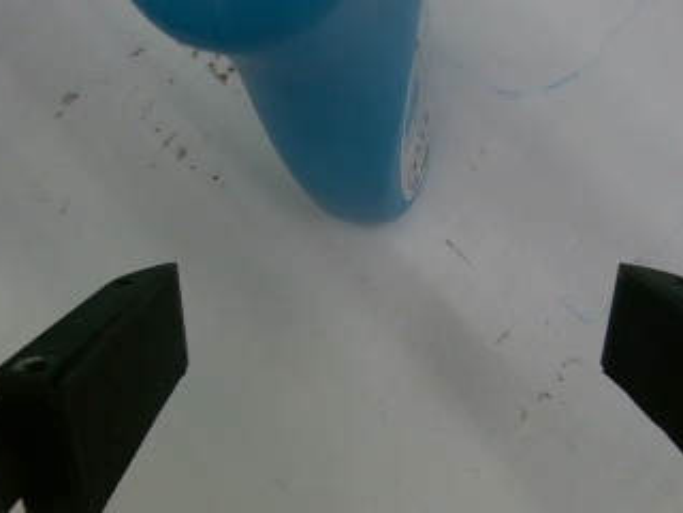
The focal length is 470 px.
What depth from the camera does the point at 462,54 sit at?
0.688ft

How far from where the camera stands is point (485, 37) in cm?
20.9

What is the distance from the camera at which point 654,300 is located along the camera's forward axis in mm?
81

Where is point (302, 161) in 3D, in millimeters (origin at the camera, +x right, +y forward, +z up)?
(-12, 137, 28)

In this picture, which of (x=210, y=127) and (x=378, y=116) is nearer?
(x=378, y=116)

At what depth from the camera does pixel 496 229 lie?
196 millimetres

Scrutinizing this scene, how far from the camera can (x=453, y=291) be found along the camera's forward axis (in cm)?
19.6

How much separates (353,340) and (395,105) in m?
0.112

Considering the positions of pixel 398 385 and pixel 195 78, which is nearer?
pixel 398 385

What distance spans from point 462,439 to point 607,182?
0.400ft

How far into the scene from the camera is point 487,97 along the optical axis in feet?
0.671

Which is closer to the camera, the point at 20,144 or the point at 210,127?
the point at 210,127

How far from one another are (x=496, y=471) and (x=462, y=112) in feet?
0.499

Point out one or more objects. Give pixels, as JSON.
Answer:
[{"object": "blue bottle", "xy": [348, 105]}]

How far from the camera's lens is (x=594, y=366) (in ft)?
0.597

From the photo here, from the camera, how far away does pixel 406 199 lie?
0.601ft

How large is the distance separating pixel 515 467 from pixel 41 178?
0.265 meters

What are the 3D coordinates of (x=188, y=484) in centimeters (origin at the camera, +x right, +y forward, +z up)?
(-6.8, 20.7, -10.1)
